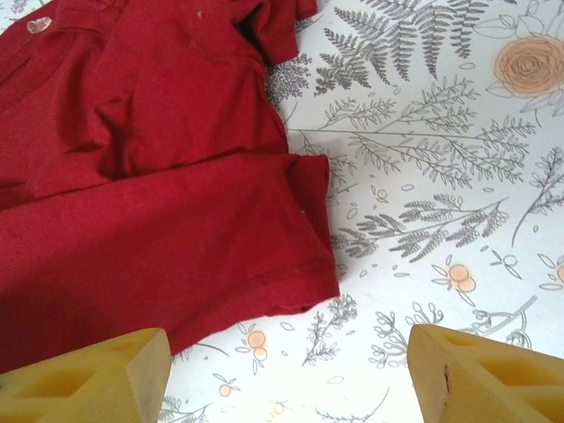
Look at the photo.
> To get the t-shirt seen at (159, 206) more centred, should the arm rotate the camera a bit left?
yes
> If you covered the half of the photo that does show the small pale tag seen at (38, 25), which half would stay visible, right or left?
right
